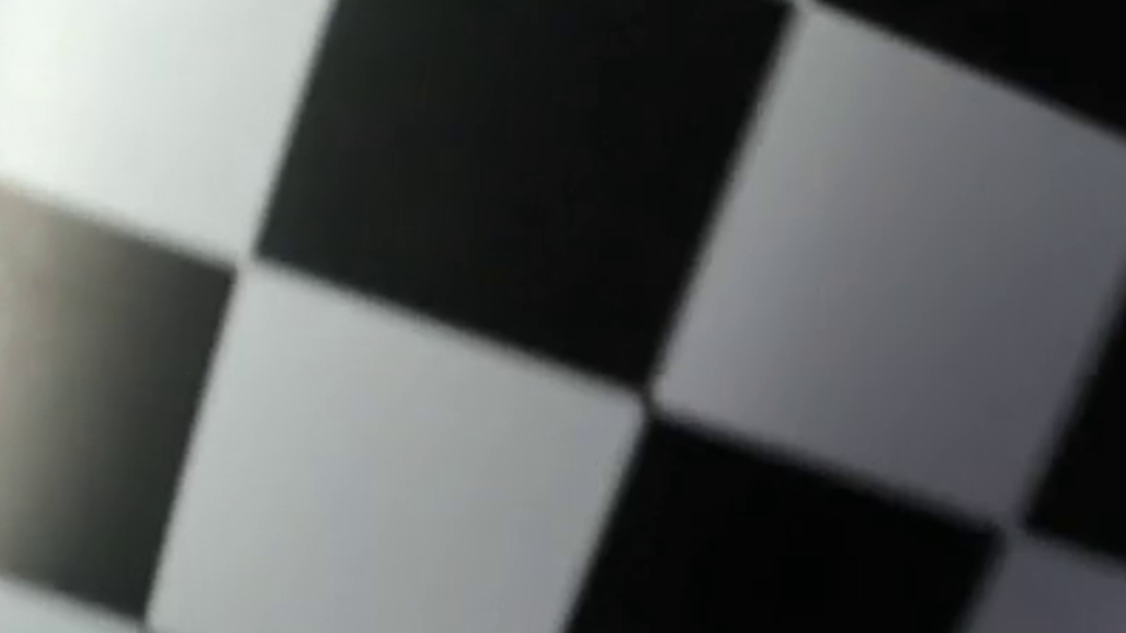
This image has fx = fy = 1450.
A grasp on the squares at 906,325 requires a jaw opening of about 1.3 in.
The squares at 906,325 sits 4.4 in from the camera.
